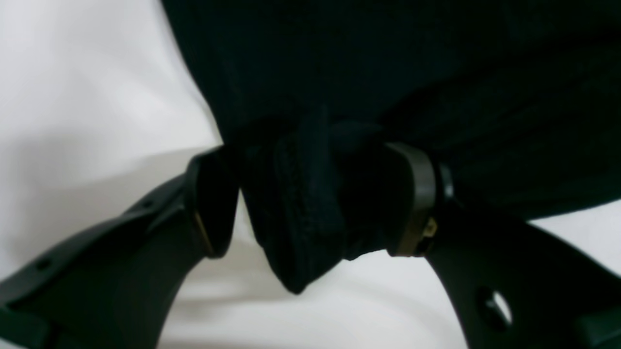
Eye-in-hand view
Question: The spot at (x=155, y=109): more than 7 centimeters from the lens or not?
Answer: Yes

Question: How much distance lies between the spot at (x=247, y=49) and the spot at (x=155, y=109), point to point?
Answer: 6.2 centimeters

Question: What's the depth of the spot at (x=449, y=77) in this frame?
Answer: 11.3 centimeters

Question: 5 centimeters — is the spot at (x=247, y=49) closer than that to the camera?
Answer: No

